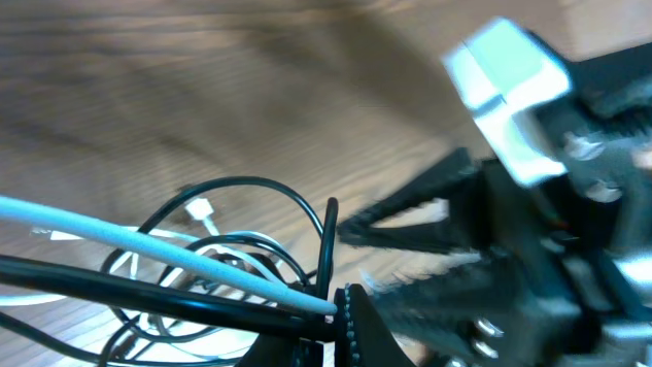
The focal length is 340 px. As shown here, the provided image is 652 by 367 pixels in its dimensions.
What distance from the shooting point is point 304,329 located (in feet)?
0.233

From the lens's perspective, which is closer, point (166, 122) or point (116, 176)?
point (116, 176)

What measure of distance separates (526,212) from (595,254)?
0.025 metres

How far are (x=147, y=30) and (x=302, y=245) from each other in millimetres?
222

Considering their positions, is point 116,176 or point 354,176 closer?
point 116,176

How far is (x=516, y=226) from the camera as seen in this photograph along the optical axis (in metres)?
0.123

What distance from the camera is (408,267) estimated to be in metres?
0.384

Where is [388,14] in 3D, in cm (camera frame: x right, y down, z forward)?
(7.7, -20.7, 41.0)

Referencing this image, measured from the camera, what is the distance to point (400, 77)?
1.341ft

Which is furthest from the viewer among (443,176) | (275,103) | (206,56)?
(275,103)

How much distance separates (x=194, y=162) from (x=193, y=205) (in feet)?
0.116

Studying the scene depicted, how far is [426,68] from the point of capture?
17.22 inches

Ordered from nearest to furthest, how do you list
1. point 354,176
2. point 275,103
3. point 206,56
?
point 206,56, point 275,103, point 354,176

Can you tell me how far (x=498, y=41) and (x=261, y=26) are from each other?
27.1cm

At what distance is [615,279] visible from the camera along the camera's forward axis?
0.345 feet

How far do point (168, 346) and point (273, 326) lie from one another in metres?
0.231

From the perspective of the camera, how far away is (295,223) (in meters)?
0.315

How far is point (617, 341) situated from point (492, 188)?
64 mm

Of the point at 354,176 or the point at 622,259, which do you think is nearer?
the point at 622,259

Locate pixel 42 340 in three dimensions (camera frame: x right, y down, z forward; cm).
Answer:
(-18.2, 10.1, 21.3)

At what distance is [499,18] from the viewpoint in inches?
21.46

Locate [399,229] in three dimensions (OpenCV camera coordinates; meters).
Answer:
(0.040, 0.025, 0.185)

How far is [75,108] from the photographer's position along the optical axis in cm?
23.5
